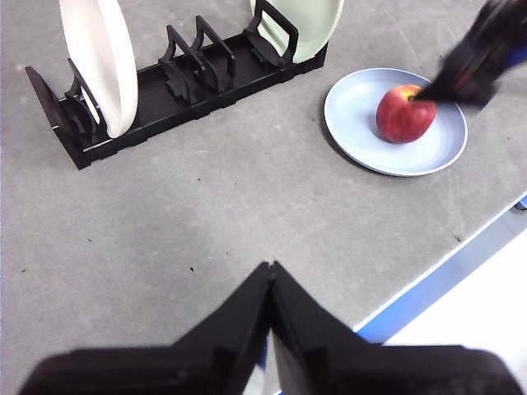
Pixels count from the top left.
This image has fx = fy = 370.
To get the apple over to the rack seen at (200, 81), would it have to go right or left in the image?
left

Is the apple narrow enough for a parallel gripper with a 20 cm stroke? (Y/N)
Y

